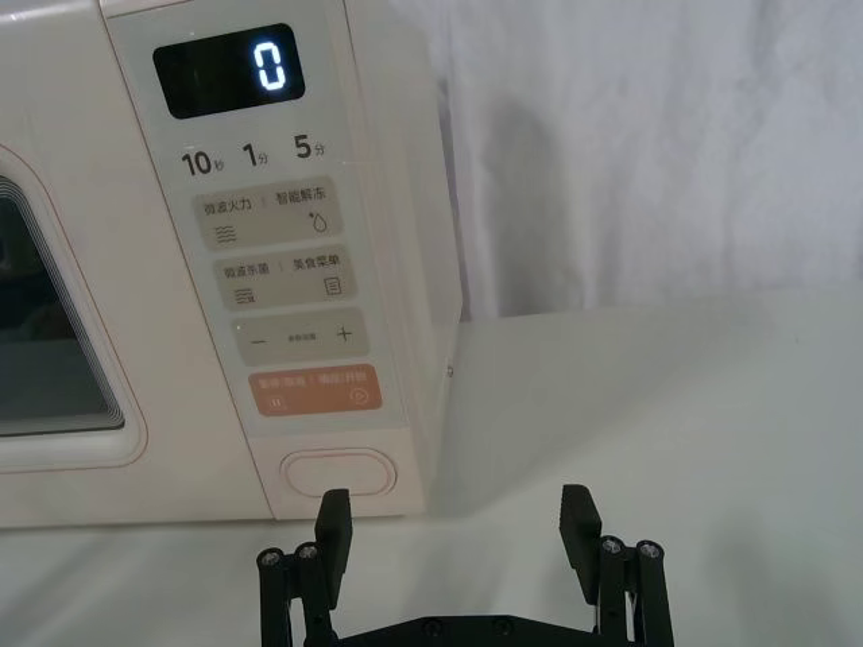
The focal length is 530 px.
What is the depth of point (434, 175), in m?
0.371
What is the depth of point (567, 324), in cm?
46.3
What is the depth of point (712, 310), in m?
0.449
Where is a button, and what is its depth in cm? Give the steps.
Location: (313, 472)
Endpoints: (282, 474), (395, 471)
Size in the image = sqrt((395 - 282)**2 + (474 - 471)**2) = 113 px
Actual size ~ 5.5 cm
Depth = focal length * actual size / size in the image = 530 * 5.5 / 113 = 25.8 cm
